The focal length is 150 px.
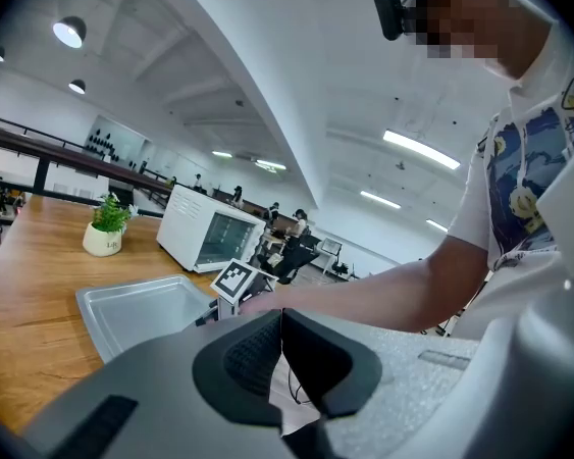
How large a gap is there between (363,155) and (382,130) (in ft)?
3.389

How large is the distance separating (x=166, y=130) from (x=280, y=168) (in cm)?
436.5

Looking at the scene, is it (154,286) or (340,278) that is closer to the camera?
(154,286)

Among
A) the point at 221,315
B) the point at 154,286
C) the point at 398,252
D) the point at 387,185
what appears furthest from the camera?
the point at 398,252

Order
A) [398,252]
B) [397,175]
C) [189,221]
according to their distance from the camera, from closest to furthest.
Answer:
1. [189,221]
2. [397,175]
3. [398,252]

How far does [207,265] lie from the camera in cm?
55.9

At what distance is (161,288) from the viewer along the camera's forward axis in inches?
13.43

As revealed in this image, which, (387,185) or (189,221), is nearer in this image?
(189,221)

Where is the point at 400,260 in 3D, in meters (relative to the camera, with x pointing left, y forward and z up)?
(-4.134, 4.865, -1.124)

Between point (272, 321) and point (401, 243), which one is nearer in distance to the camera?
point (272, 321)

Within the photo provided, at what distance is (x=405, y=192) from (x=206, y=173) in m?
7.006

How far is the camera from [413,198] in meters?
4.103

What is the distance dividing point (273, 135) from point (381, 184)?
12.713 feet

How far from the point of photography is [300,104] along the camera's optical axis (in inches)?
77.31

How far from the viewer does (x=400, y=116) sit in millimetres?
1975

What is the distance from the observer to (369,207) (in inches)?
206.47

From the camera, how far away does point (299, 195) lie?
550.3 cm

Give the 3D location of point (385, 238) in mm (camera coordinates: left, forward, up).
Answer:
(-3588, 5056, -308)

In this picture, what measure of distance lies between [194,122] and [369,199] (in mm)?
6748

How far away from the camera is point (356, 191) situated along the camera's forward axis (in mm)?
5257

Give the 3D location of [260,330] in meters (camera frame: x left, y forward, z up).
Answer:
(0.015, 0.077, -0.057)

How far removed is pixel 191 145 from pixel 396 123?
6577mm

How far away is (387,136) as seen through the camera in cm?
187.2
